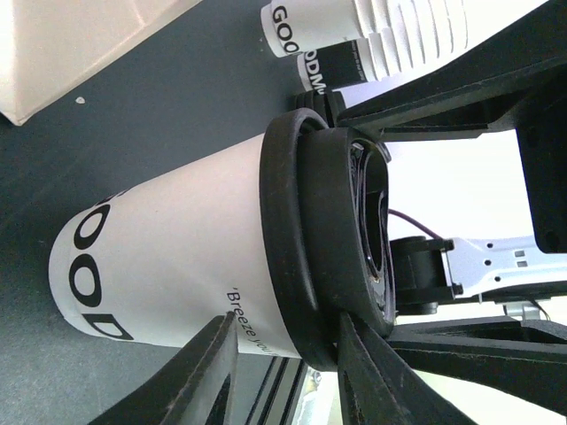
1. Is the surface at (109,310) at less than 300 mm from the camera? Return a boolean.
True
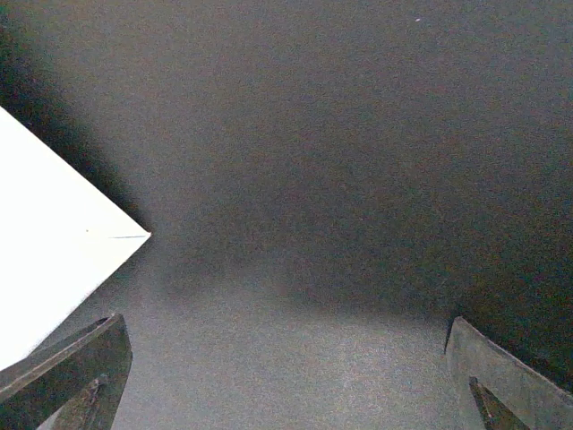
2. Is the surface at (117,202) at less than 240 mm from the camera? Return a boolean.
True
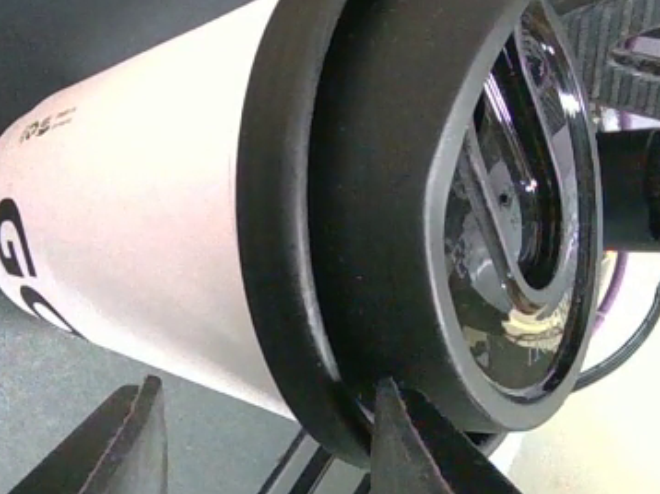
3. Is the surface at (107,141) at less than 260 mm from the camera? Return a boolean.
True
